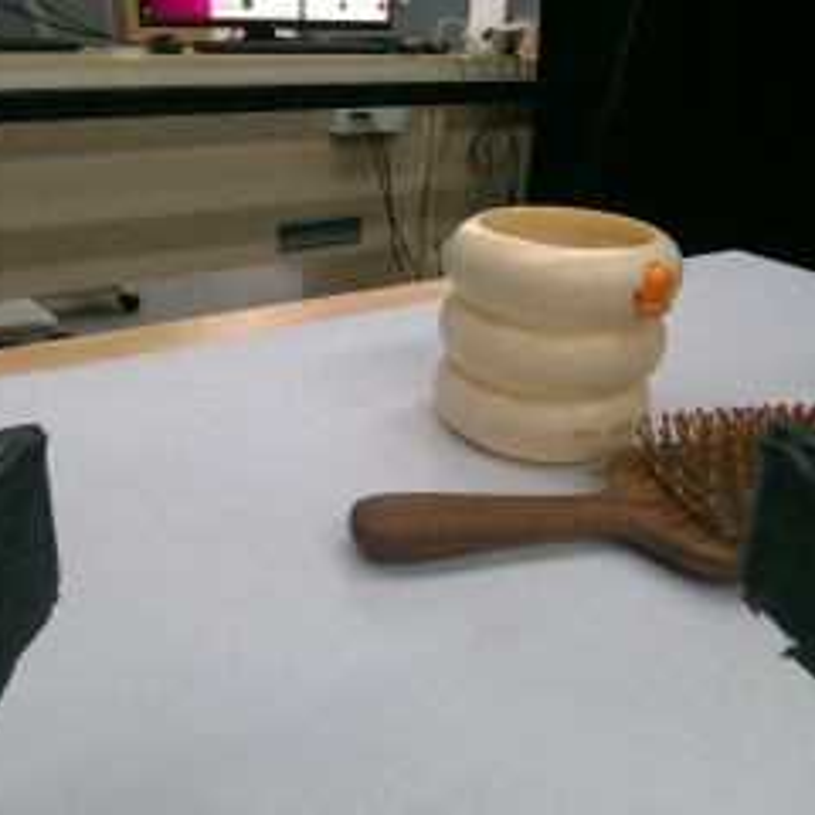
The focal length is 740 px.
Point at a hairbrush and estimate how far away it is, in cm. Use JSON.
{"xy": [674, 500], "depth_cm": 27.2}
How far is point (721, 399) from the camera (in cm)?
39.6
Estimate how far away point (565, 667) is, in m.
0.23
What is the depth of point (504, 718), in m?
0.21
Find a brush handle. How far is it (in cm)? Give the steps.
Position in the image: (412, 528)
Opposite edges: (351, 528), (626, 528)
Apparent size = 626 - 351 = 275 px
Real size ≈ 10.3 cm
Depth = focal length * real size / apparent size = 740 * 10.3 / 275 = 27.7 cm
